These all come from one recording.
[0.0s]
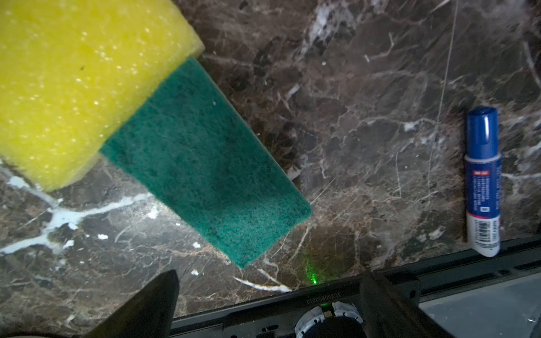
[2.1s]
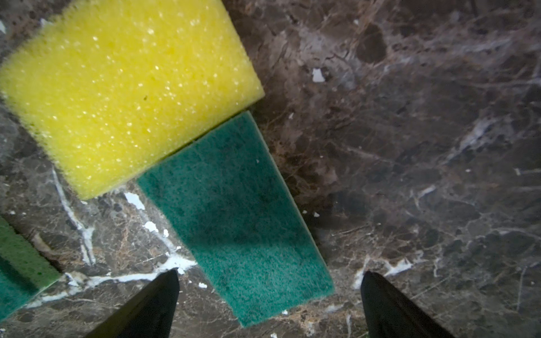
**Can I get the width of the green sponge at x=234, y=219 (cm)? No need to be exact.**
6

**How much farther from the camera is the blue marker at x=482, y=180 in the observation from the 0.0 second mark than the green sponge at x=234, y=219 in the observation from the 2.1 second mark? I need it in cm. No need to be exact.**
5

